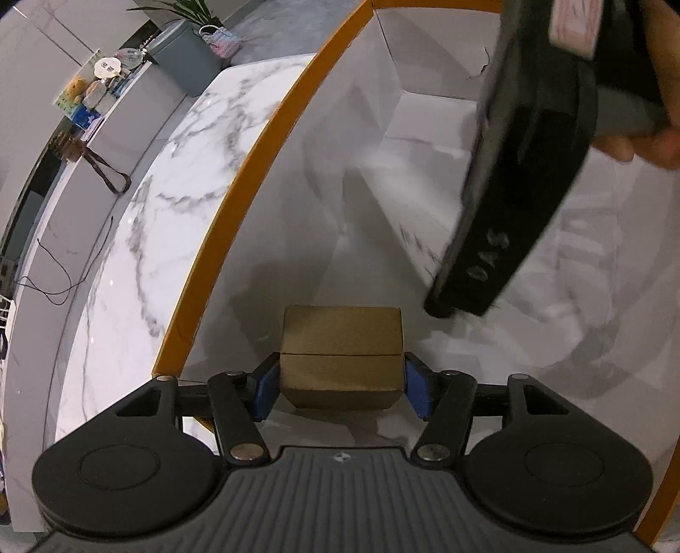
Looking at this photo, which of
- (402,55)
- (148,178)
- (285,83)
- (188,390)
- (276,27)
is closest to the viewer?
(188,390)

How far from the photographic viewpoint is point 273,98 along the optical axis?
0.344 metres

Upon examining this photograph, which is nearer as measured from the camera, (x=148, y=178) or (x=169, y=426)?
(x=169, y=426)

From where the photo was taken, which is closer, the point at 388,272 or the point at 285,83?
the point at 388,272

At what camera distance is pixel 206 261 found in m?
0.133

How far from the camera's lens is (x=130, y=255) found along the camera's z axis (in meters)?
0.349

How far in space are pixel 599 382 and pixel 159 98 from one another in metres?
1.835

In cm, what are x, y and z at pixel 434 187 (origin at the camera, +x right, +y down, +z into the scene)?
(7.0, -7.3, 22.4)

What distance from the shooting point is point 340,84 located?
0.595 ft

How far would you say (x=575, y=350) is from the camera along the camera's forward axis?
0.154 meters

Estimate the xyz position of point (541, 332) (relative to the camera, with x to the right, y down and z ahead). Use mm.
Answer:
(122, 29, 164)

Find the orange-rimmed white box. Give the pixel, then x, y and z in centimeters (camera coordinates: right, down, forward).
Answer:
(238,213), at (-4.8, -3.4, 14.3)

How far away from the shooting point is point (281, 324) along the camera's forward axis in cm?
18.8

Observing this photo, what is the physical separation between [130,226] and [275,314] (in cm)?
33.5

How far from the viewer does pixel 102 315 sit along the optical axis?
1.117 ft

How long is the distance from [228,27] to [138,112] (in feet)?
3.280

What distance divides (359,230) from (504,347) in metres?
0.123

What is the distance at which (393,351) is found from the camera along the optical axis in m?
0.130
